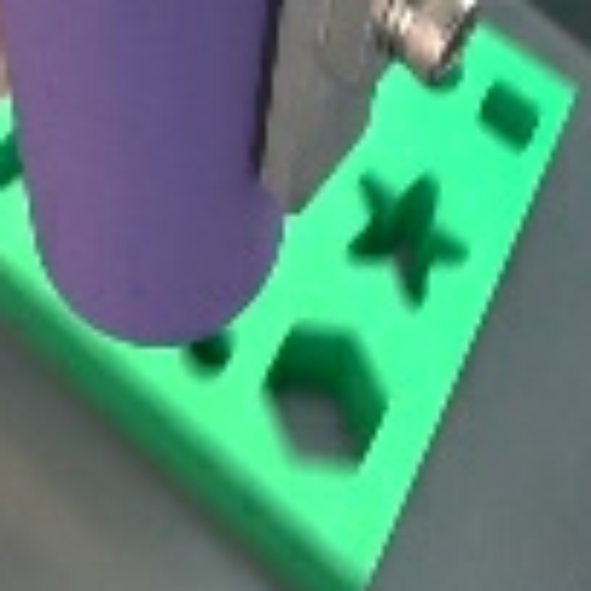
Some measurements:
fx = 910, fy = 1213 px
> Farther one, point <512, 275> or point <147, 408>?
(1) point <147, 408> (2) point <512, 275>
2
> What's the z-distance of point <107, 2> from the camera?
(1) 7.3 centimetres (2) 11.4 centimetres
2
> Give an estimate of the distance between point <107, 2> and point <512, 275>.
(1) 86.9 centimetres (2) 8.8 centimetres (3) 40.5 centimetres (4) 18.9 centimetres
3
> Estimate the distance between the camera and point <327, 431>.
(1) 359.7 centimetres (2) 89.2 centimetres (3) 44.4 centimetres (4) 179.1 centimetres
3
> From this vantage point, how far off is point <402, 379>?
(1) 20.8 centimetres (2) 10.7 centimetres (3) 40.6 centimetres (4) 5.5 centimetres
3
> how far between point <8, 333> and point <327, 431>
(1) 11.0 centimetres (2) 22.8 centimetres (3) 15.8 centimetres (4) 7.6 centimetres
3
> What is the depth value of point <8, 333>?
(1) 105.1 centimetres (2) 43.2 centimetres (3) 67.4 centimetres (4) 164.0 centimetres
2
